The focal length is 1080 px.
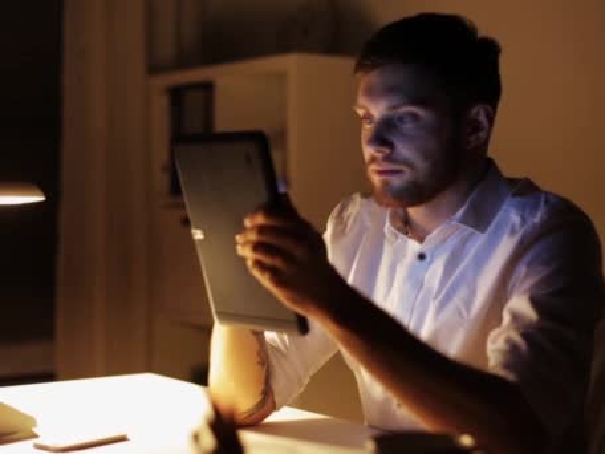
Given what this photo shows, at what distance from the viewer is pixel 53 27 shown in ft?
12.1

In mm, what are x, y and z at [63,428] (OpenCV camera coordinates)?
(-379, 318, 1713)

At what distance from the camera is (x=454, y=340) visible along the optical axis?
5.64 feet

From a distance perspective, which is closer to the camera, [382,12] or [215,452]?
[215,452]

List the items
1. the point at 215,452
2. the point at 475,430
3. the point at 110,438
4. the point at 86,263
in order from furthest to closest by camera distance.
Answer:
the point at 86,263 > the point at 110,438 > the point at 475,430 > the point at 215,452

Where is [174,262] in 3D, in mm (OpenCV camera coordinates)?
(-411, 113, 3478)

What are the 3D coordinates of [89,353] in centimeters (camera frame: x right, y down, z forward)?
(-70, 41, 354)

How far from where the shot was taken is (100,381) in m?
2.15

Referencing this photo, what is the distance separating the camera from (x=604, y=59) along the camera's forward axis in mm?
2611

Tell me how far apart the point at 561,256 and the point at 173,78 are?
214cm

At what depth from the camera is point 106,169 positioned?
3552 mm

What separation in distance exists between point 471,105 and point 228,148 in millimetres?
511

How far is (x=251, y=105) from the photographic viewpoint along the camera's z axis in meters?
3.33

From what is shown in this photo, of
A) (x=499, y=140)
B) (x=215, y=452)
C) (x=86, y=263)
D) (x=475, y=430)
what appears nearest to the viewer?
(x=215, y=452)

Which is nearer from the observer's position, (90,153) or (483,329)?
(483,329)

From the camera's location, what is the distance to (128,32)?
3585mm

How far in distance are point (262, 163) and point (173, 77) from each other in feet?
7.13

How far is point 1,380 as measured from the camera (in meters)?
3.52

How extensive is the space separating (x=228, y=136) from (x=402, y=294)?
1.72ft

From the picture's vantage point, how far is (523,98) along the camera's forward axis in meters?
2.82

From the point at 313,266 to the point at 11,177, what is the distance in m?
2.45

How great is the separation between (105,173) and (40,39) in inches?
20.9

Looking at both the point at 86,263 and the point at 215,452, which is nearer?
the point at 215,452
